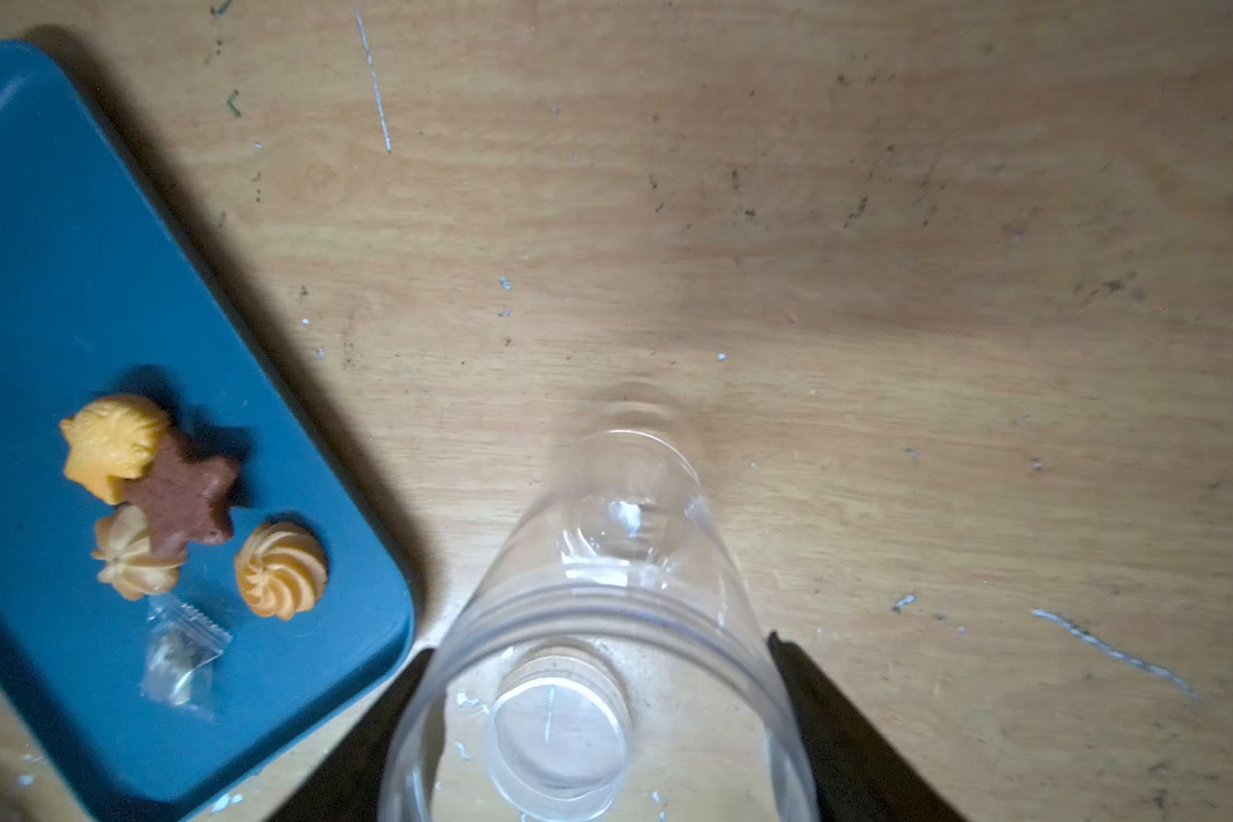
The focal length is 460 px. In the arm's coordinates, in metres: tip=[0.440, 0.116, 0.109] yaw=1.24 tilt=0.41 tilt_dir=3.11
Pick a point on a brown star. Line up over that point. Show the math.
Brown star: pixel (180, 492)
Where the gripper would land: (629, 520)
Offset right in the image ≈ -0.192 m
Offset up in the image ≈ 0.009 m
Image right, in the arm's axes = (cos(yaw), sin(yaw)) = (cos(1.24), sin(1.24)) = (0.325, 0.946)
Image up, in the arm's axes = (-sin(yaw), cos(yaw)) = (-0.946, 0.325)
Move = offset right × image right + offset up × image up = -0.192 × (0.325, 0.946) + 0.009 × (-0.946, 0.325) = (-0.071, -0.179) m
Goal = tip + move = (0.440, 0.116) + (-0.071, -0.179) = (0.369, -0.063) m
Length of the move = √((-0.071)² + (-0.179)²) = 0.193 m
Lined up already (within 0.02 m)? 0.193 ≥ 0.02, so no
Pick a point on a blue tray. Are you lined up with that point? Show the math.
Blue tray: pixel (75, 304)
Where the gripper would land: (629, 520)
Offset right in the image ≈ -0.260 m
Offset up in the image ≈ 0.087 m
Image right, in the arm's axes = (cos(yaw), sin(yaw)) = (cos(1.24), sin(1.24)) = (0.325, 0.946)
Image up, in the arm's axes = (-sin(yaw), cos(yaw)) = (-0.946, 0.325)
Move = offset right × image right + offset up × image up = -0.260 × (0.325, 0.946) + 0.087 × (-0.946, 0.325) = (-0.167, -0.218) m
Goal = tip + move = (0.440, 0.116) + (-0.167, -0.218) = (0.273, -0.102) m
Length of the move = √((-0.167)² + (-0.218)²) = 0.275 m
Lined up (within 0.02 m)? 0.275 ≥ 0.02, so no
